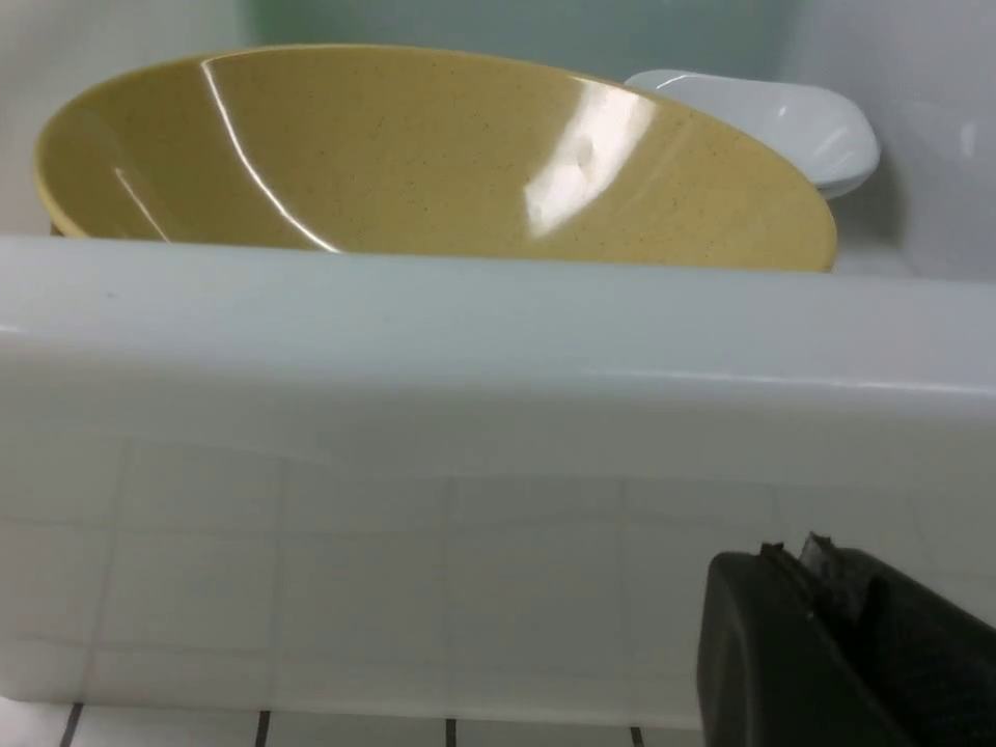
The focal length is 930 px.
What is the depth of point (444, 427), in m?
0.130
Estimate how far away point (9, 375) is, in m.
0.130
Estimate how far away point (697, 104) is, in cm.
50.9
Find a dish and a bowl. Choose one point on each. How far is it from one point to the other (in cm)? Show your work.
Dish: at (785, 118), depth ≈ 49.3 cm
Bowl: at (432, 157), depth ≈ 36.7 cm
Difference across the image ≈ 19.2 cm
Depth difference = 49.3 - 36.7 = 12.6 cm
Straight-line distance = sqrt(difference across the image^2 + depth difference^2) = sqrt(19.2^2 + 12.6^2) = 23.0 cm
